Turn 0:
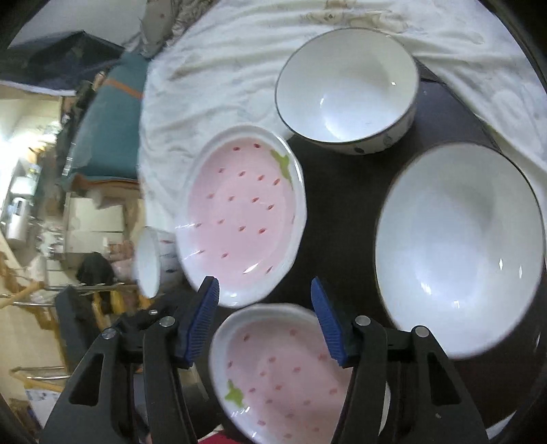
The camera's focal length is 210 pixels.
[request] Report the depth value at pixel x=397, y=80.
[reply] roughly 11.1 centimeters
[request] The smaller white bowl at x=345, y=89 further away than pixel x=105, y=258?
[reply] nope
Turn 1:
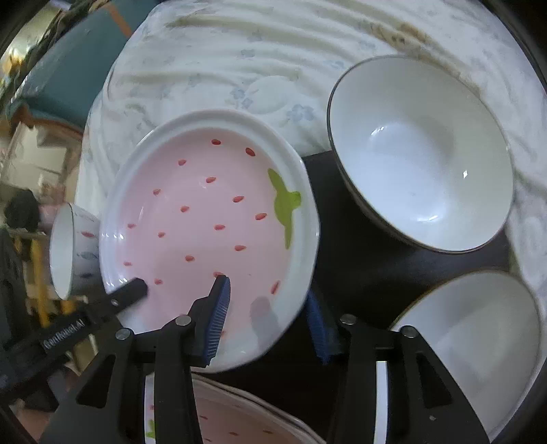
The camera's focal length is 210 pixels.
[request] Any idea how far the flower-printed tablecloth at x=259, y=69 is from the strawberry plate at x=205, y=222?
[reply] roughly 16.7 centimeters
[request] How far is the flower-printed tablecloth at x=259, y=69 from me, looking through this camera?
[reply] roughly 17.4 centimeters
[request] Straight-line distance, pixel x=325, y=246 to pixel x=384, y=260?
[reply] roughly 4.1 centimeters
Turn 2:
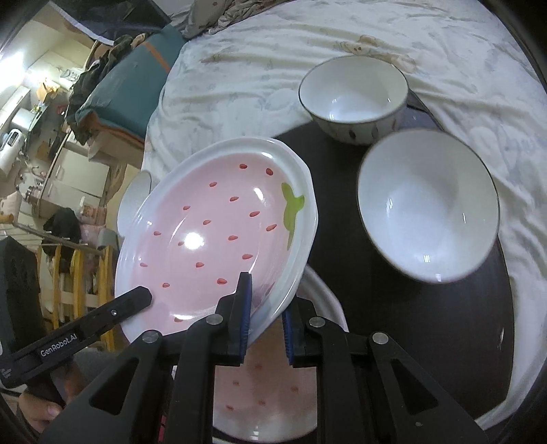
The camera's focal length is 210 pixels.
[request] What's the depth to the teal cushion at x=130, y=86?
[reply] roughly 41.3 centimeters
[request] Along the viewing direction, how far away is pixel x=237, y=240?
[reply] roughly 16.0 centimeters
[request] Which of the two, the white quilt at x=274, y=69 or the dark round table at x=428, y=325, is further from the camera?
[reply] the white quilt
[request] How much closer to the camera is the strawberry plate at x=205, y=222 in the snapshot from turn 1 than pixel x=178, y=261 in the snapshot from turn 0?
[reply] 12.4 centimeters
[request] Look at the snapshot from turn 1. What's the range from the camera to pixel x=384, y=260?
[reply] roughly 11.8 centimeters
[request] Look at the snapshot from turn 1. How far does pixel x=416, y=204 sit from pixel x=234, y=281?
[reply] roughly 13.4 centimeters
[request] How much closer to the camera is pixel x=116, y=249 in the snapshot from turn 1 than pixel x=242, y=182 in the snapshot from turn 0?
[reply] 7.3 centimeters
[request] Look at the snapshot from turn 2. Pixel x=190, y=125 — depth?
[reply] roughly 37.6 centimeters
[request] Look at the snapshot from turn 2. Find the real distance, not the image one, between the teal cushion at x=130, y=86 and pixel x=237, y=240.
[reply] roughly 61.5 centimeters
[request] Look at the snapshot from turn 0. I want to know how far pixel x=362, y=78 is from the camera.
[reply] roughly 13.9 centimeters
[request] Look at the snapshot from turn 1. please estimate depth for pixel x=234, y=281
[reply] roughly 14.4 centimeters
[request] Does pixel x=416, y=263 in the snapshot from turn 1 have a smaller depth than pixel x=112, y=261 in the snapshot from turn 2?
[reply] yep
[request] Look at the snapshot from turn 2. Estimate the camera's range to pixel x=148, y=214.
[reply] roughly 19.3 centimeters
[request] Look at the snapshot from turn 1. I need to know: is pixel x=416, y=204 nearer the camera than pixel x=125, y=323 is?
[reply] yep
